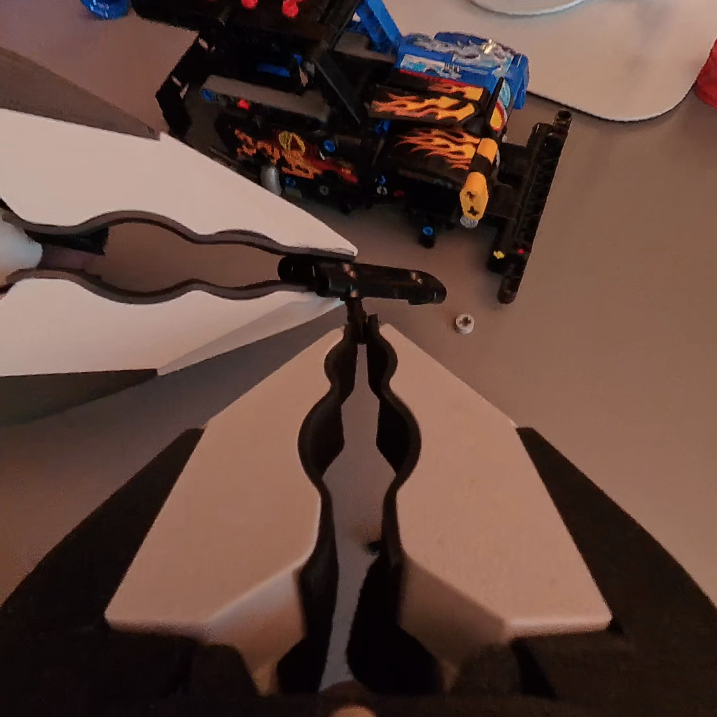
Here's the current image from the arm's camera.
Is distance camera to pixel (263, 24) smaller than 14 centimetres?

no

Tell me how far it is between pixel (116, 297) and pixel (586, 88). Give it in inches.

9.8

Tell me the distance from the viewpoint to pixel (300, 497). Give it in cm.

7.9

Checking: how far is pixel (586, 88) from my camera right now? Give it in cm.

26.9

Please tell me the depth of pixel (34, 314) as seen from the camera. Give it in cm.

13.4

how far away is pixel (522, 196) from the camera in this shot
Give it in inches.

8.8

